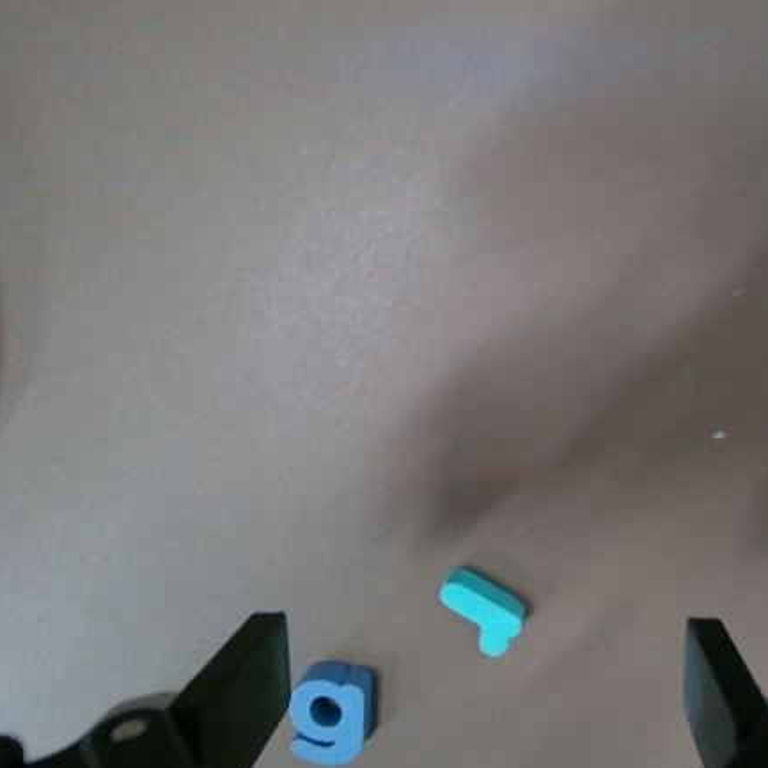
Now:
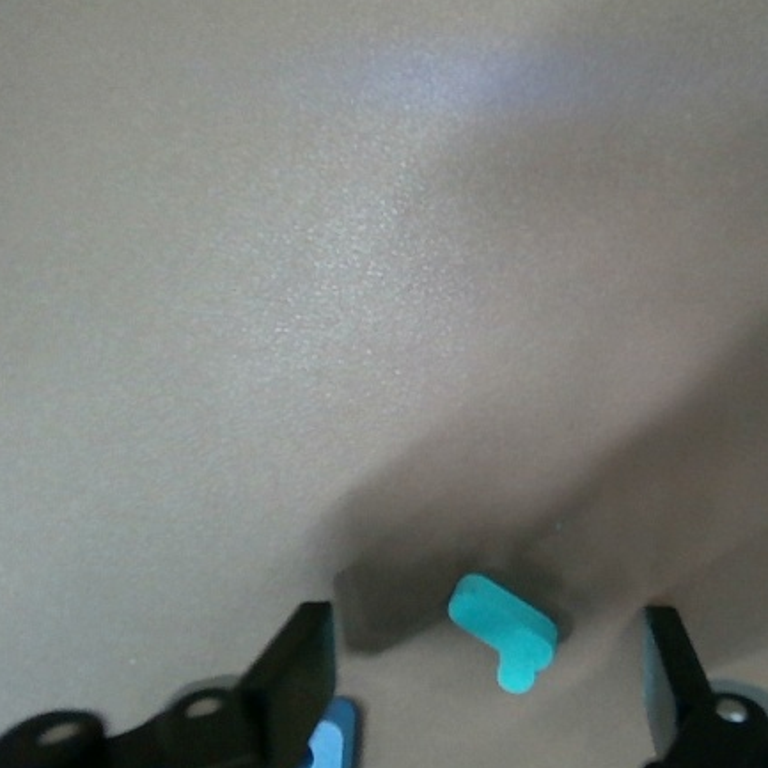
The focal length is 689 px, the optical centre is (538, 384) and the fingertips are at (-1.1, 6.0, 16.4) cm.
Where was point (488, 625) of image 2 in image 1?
[471, 606]
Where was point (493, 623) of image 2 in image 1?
[475, 605]
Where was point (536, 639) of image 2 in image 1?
[508, 615]
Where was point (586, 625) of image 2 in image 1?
[548, 601]
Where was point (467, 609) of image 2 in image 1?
[454, 595]
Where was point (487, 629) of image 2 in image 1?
[470, 609]
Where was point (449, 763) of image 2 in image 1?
[447, 713]
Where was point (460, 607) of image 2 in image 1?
[449, 594]
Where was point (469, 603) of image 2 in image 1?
[456, 591]
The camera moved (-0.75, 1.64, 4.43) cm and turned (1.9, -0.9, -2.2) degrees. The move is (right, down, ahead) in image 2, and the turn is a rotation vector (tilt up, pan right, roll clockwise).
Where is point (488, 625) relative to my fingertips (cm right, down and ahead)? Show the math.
Same point in image 1: (471, 606)
Lens distortion: small
Without the rotation = (471, 606) rotated by (-1.9, 0.9, 2.2) degrees = (472, 629)
Disparity in x = 472 - 488 = -16 px
Pixels from centre = 472 - 538 = -66 px
Depth = (focal length · move right - pixels from centre · move ahead) / disparity = (689 · (-0.75) - (-66) · 4.43) / (-16) = (-516.75 - (-292.38)) / (-16) = -224.37 / (-16) = 14.0 cm
Right of the camera = (x - centre x) · depth / focal length = (488 - 538) · 14.0 / 689 = -1.0 cm
Down from the camera = (y - centre y) · depth / focal length = (625 - 384) · 14.0 / 689 = 4.9 cm
Offset = (right, down, depth) - fingertips = (-1.0, 4.9, 14.0) - (-1.1, 6.0, 16.4) = (0.1, -1.1, -2.4) cm
Between the fingers? maybe
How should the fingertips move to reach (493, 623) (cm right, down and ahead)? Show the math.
Same point in image 1: (475, 605)
Lens distortion: small
Without the rotation = (475, 605) rotated by (-1.9, 0.9, 2.2) degrees = (476, 628)
Disparity in x = 476 - 493 = -17 px
Pixels from centre = 476 - 538 = -62 px
Depth = (focal length · move right - pixels from centre · move ahead) / disparity = (689 · (-0.75) - (-62) · 4.43) / (-17) = (-516.75 - (-274.66)) / (-17) = -242.09 / (-17) = 14.2 cm
Right of the camera = (x - centre x) · depth / focal length = (493 - 538) · 14.2 / 689 = -0.9 cm
Down from the camera = (y - centre y) · depth / focal length = (623 - 384) · 14.2 / 689 = 4.9 cm
Offset = (right, down, depth) - fingertips = (-0.9, 4.9, 14.2) - (-1.1, 6.0, 16.4) = (0.2, -1.1, -2.2) cm
Between the fingers? maybe
